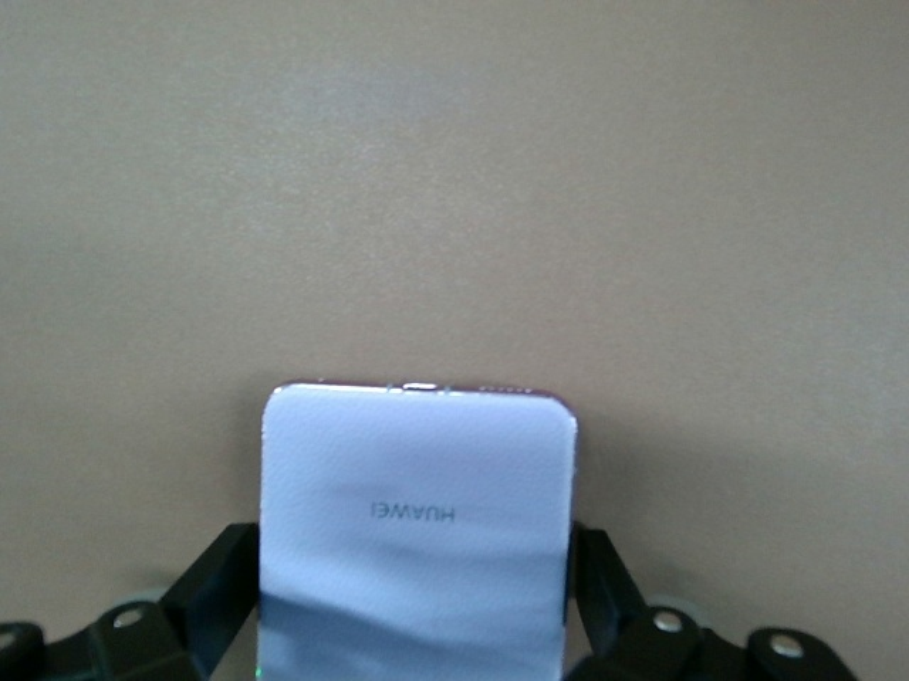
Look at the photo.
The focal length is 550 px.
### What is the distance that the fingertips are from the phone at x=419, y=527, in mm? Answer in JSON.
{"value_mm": 37}

